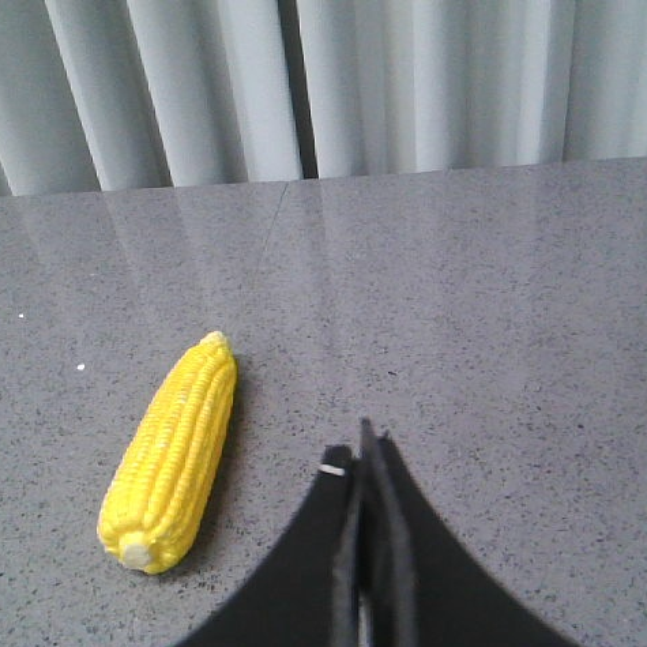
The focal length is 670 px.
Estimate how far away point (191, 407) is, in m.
0.380
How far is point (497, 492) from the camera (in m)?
0.369
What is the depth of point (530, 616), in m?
0.067
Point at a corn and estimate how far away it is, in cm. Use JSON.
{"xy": [157, 496], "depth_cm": 32.7}
